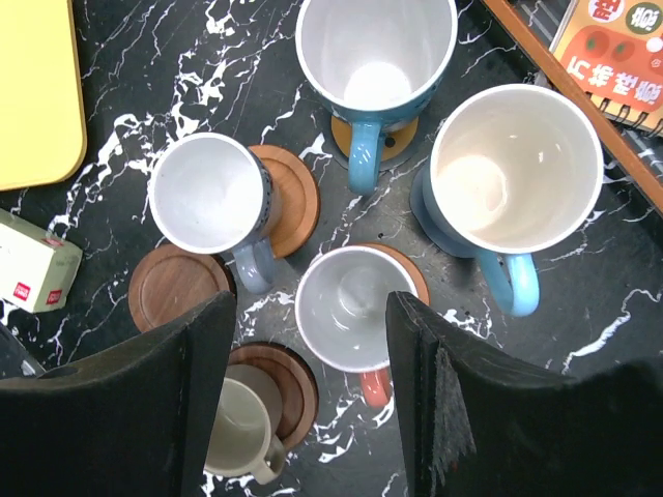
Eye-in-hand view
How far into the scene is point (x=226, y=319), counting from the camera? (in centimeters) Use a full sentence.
The estimated depth of point (x=226, y=319) from the camera is 13.3 centimeters.
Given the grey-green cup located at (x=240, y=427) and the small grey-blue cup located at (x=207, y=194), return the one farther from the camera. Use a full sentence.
Between the grey-green cup located at (x=240, y=427) and the small grey-blue cup located at (x=207, y=194), the more distant from the lens is the grey-green cup.
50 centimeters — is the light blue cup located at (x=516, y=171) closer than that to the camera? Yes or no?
yes
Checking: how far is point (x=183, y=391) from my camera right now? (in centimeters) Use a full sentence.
Relative to the camera, point (x=183, y=391) sits at a depth of 9.3 centimeters.
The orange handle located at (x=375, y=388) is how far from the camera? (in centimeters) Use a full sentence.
Seen from the camera, the orange handle located at (x=375, y=388) lies at a depth of 23.6 centimeters.
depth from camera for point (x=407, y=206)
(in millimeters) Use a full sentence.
In this image, the depth of point (x=407, y=206) is roughly 309 millimeters.
